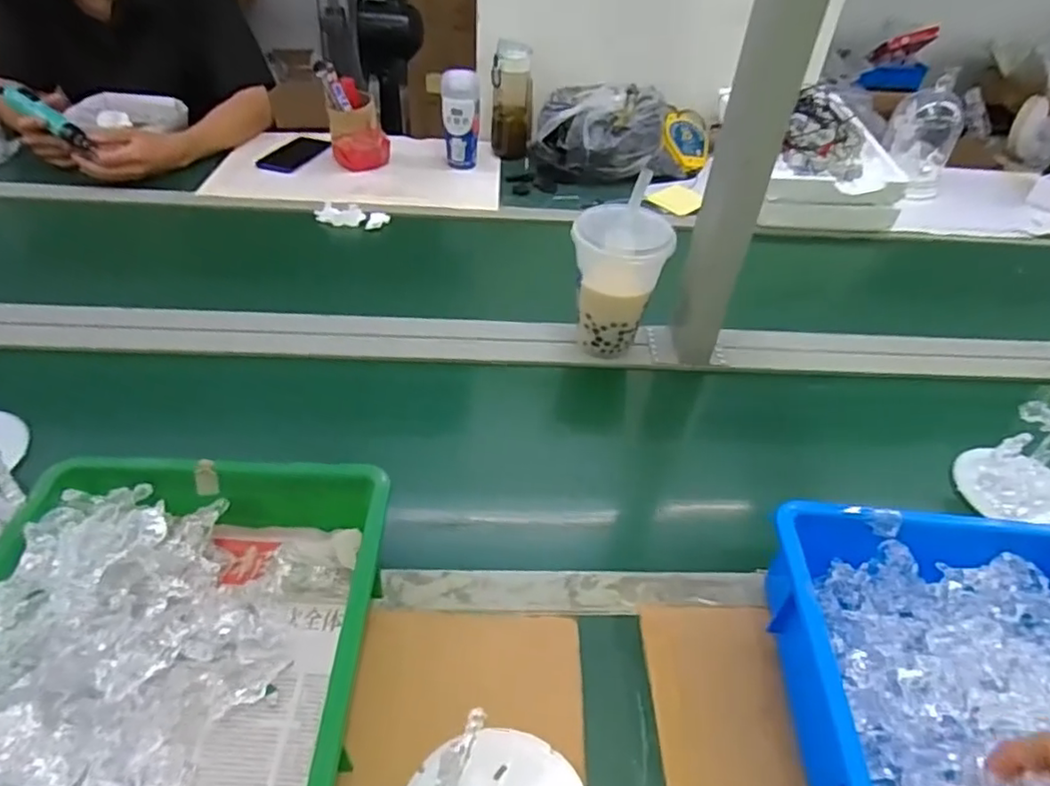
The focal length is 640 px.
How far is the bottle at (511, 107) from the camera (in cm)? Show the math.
Edges: (511, 41), (511, 160)
True span ≈ 22.6 cm
Span in pixels = 160 - 41 = 119 px
Distance = focal length · true span / span in pixels = 640 · 22.6 / 119 = 121.5 cm
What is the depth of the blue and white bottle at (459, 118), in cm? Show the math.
Edges: (459, 68), (459, 169)
True span ≈ 18.5 cm
Span in pixels = 169 - 68 = 101 px
Distance = focal length · true span / span in pixels = 640 · 18.5 / 101 = 117.2 cm
